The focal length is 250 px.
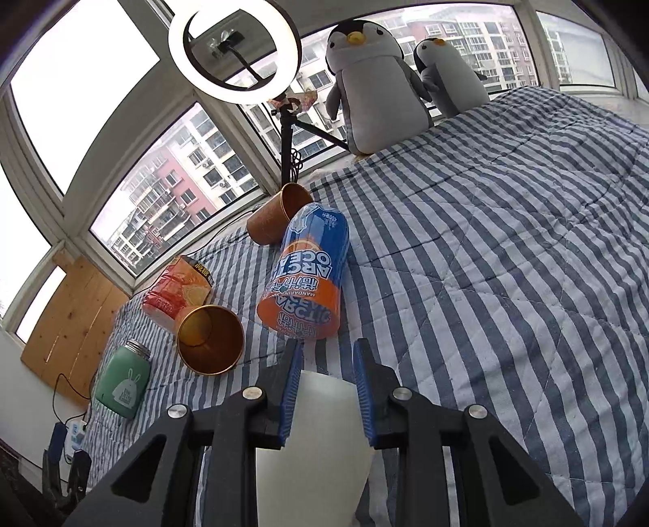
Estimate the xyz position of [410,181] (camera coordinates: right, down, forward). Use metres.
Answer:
(0.112, -0.133, 0.299)

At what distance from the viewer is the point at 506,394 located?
107 millimetres

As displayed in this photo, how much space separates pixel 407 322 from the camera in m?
0.177

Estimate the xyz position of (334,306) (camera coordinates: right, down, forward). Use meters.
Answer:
(0.007, 0.018, 0.180)

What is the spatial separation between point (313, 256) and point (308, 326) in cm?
5.4

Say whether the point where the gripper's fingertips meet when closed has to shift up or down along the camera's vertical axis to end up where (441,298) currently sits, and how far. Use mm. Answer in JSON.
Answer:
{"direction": "up", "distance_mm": 23}

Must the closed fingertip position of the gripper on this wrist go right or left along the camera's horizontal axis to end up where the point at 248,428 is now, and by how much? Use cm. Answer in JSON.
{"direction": "left", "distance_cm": 2.5}

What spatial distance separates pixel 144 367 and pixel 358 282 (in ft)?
1.122

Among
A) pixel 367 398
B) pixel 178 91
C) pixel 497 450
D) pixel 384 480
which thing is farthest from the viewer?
pixel 178 91

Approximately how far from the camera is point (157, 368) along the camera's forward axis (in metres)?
0.310

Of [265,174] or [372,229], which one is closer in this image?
[372,229]

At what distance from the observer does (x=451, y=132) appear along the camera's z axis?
32.4 centimetres

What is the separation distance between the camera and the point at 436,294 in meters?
0.180

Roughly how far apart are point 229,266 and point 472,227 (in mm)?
353

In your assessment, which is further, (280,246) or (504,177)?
(280,246)

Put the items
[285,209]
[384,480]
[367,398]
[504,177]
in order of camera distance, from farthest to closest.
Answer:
[285,209]
[504,177]
[384,480]
[367,398]

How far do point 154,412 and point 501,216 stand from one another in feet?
1.529

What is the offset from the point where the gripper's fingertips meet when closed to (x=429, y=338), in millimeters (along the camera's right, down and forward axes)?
(71, 3, 32)

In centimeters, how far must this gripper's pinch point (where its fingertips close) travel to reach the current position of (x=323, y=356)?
6.8

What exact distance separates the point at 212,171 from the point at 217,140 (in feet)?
0.279

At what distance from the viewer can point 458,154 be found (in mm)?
288

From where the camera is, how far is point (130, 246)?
66.2 centimetres

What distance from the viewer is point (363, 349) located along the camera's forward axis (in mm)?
111

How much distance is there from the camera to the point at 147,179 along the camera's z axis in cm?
51.8

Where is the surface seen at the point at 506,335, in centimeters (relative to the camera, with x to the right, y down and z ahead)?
(11.7, 3.5, 12.9)

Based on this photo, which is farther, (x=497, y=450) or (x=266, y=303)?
(x=266, y=303)

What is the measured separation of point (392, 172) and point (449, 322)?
0.257m
